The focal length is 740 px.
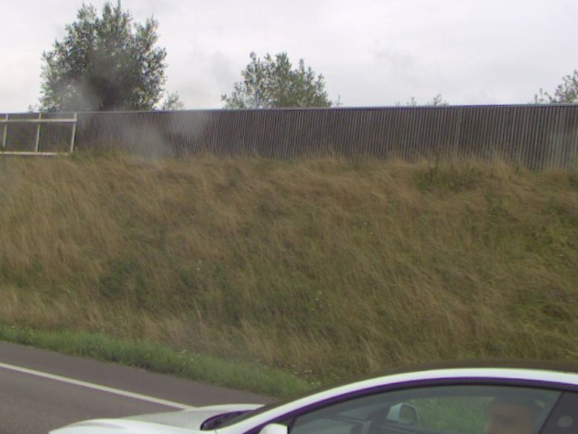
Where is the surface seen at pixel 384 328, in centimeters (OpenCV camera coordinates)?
(214, 246, 1722)

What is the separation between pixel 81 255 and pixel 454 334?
11303 millimetres

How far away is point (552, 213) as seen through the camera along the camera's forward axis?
67.0 ft

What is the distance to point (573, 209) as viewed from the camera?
20.6 metres

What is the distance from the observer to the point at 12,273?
22.0 m

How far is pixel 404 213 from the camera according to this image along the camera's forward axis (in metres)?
21.5

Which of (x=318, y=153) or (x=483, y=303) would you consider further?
(x=318, y=153)

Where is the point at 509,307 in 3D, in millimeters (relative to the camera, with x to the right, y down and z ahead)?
(4876, 1985, 17376)

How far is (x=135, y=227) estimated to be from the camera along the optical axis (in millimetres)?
23529

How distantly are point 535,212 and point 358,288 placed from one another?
5.06 m

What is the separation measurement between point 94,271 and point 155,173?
6.53 m

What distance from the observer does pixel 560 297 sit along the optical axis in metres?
17.5

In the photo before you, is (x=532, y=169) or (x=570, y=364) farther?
(x=532, y=169)

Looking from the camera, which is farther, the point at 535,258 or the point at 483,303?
the point at 535,258

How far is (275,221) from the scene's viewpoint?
71.7ft

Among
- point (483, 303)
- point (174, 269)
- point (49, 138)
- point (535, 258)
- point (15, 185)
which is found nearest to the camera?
point (483, 303)

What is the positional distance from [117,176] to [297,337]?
1253 cm

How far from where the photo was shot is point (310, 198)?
2320cm

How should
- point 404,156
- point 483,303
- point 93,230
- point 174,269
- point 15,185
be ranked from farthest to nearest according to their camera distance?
point 15,185, point 404,156, point 93,230, point 174,269, point 483,303

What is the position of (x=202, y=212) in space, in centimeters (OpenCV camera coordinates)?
(-278, -16, 2336)

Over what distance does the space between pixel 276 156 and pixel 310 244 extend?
24.2 feet

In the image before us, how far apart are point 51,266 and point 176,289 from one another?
185 inches

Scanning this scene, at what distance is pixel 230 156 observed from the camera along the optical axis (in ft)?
85.4
